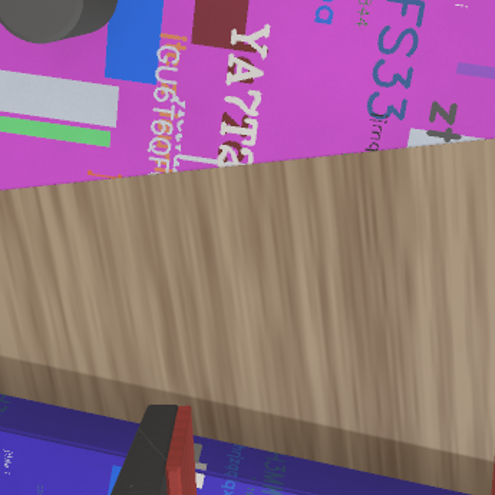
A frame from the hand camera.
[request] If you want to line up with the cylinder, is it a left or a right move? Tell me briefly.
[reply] Easy: left.
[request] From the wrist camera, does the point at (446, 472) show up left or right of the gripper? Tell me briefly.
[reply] right
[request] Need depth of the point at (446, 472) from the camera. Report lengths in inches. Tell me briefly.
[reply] Approximately 11.5 inches.
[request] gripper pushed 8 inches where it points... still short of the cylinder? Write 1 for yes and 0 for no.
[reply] 0
